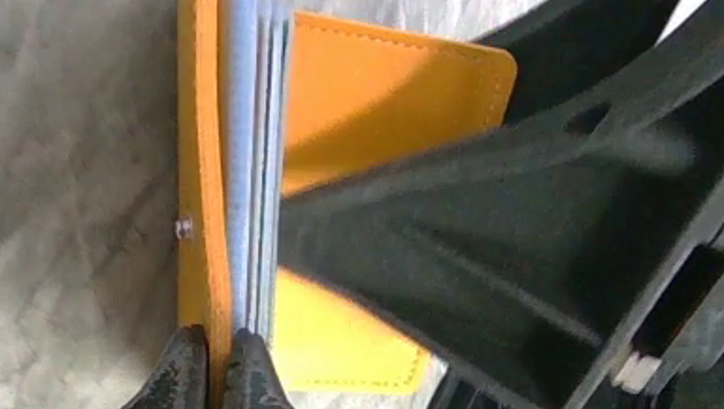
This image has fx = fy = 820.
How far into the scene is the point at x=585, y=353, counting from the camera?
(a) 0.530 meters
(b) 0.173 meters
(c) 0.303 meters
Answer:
b
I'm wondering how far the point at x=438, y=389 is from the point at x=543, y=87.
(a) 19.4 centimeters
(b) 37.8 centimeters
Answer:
a
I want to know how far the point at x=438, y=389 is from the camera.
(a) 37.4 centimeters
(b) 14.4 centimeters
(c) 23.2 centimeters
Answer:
a
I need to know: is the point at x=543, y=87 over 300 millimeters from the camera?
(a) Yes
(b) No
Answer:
b
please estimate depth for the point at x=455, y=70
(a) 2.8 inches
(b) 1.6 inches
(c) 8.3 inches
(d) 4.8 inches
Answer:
c
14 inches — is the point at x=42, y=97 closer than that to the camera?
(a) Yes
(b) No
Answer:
a
